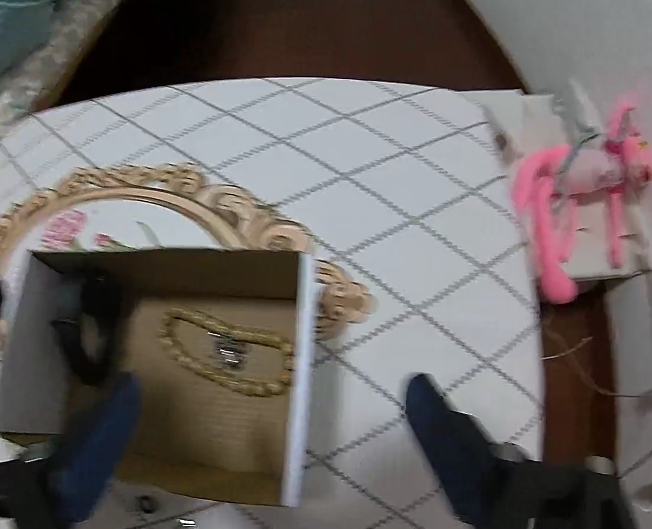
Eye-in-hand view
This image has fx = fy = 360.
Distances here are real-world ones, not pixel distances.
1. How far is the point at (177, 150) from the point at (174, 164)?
0.016 m
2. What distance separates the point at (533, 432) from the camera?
0.207 m
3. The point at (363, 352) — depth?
0.228 m
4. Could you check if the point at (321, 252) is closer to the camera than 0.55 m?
yes
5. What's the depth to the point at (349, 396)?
0.217 m
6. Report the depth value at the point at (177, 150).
0.287 m
